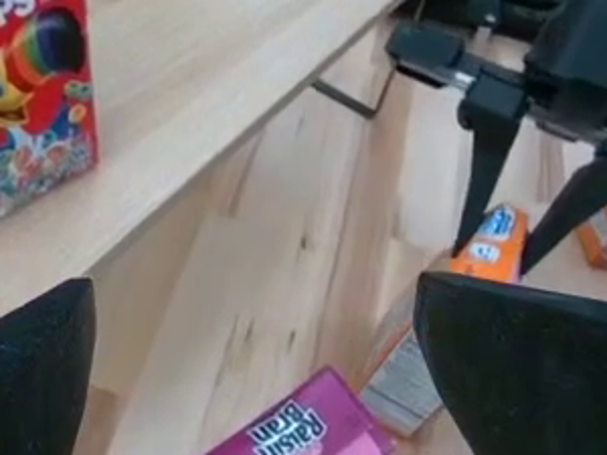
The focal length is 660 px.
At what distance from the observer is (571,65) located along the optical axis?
0.297m

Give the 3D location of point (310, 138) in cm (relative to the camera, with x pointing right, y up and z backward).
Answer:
(0.4, 7.4, -55.1)

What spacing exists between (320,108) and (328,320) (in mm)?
211

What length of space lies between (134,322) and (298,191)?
16.9 centimetres

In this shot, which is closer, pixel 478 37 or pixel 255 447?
pixel 255 447

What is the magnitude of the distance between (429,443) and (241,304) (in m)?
0.141

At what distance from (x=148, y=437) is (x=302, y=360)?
0.108 metres

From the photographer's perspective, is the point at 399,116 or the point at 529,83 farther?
the point at 399,116

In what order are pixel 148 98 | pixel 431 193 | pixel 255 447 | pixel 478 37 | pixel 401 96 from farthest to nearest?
pixel 478 37, pixel 401 96, pixel 431 193, pixel 148 98, pixel 255 447

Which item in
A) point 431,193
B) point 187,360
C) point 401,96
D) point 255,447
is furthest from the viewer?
point 401,96

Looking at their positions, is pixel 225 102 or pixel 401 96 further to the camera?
pixel 401 96

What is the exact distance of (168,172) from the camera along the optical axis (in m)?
0.297

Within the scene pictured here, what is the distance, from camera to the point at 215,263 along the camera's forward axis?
0.453m

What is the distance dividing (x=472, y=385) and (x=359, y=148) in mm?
469

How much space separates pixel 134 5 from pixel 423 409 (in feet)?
0.924

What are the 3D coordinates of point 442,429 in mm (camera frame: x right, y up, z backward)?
(81, -121, -420)

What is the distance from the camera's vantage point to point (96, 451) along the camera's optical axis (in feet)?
1.178

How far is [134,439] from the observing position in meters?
0.368

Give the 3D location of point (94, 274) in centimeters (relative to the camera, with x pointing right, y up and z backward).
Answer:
(-8.7, -2.0, -26.4)

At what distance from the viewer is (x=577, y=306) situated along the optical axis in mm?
86

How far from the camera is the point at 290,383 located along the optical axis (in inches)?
16.26

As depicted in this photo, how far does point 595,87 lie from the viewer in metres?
0.299

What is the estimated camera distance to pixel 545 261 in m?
0.524
